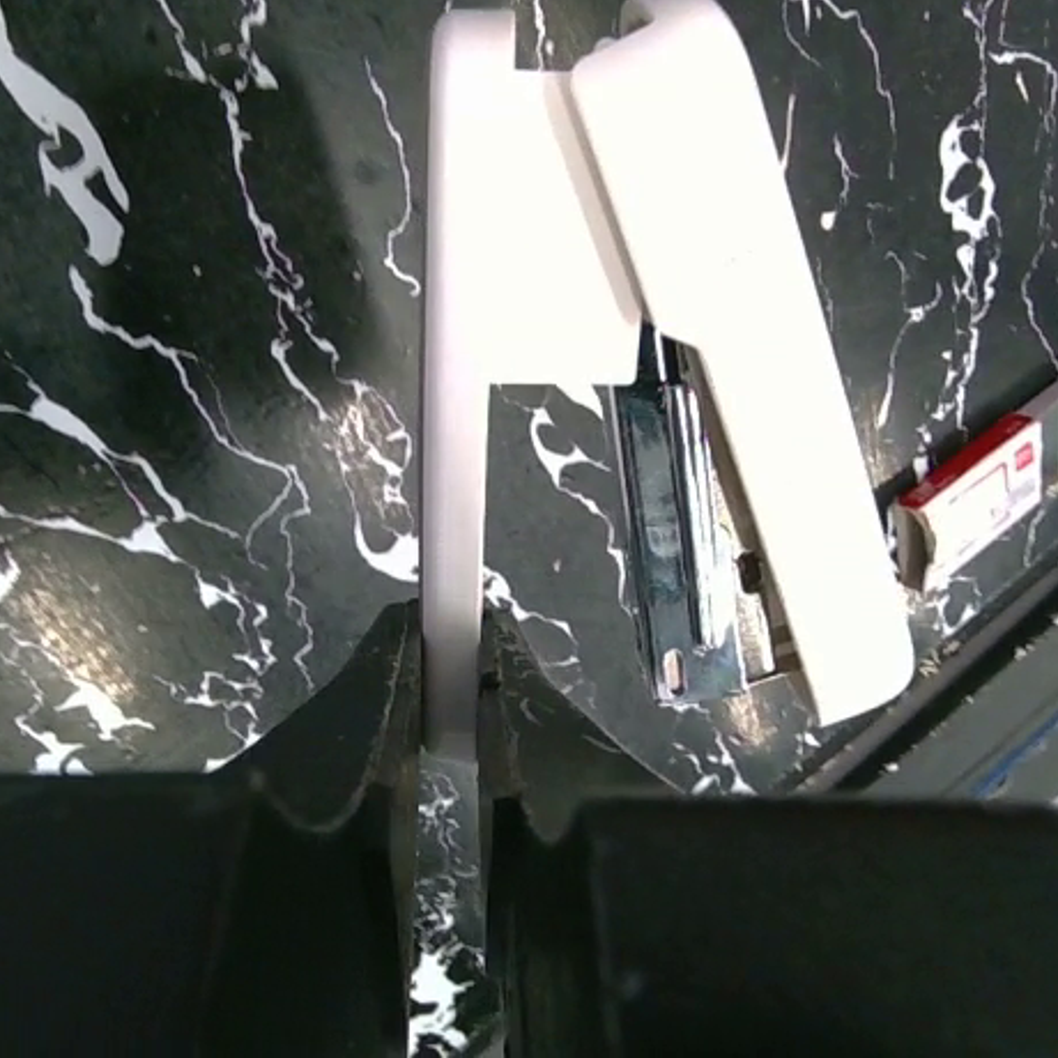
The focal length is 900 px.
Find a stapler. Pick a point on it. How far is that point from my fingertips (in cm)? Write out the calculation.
Where the fingertips would meet: pixel (447, 631), depth ≈ 14.9 cm
Stapler: pixel (617, 247), depth ≈ 10.8 cm
Forward = object depth - fingertip depth = 10.8 - 14.9 = -4.1 cm
Right of the fingertips ≈ 2.1 cm
Down from the fingertips ≈ -5.2 cm
Total distance = sqrt(forward^2 + right^2 + down^2) = sqrt((-4.1)^2 + 2.1^2 + (-5.2)^2) = 6.9 cm
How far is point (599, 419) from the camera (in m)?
0.25
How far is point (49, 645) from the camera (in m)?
0.20
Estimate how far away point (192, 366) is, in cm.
19.3
